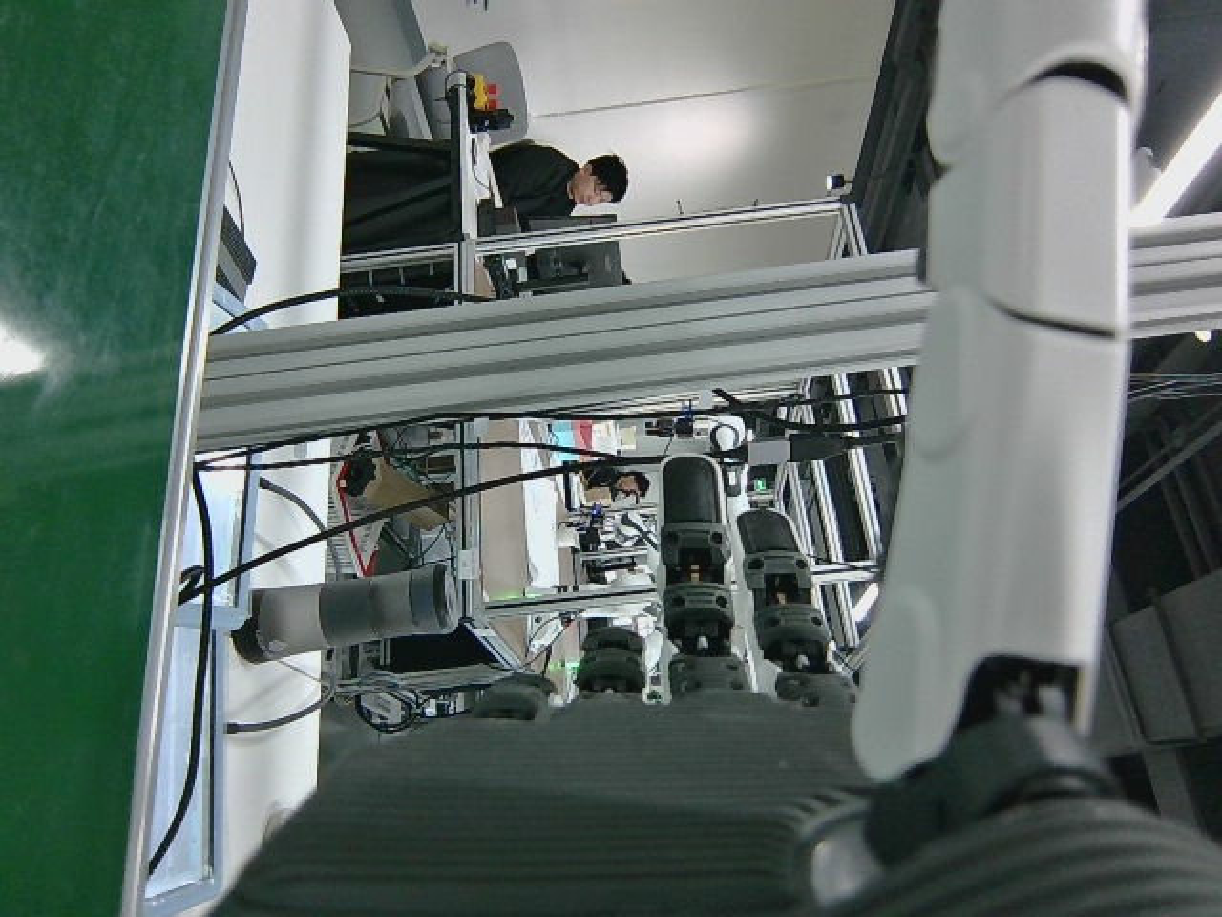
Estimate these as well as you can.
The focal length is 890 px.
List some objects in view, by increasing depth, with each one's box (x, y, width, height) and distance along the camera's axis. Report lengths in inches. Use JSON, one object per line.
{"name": "aluminum profile frame", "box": [199, 214, 1023, 235], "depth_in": 19.7}
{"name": "gray metal cylinder", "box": [233, 564, 225, 99], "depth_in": 36.7}

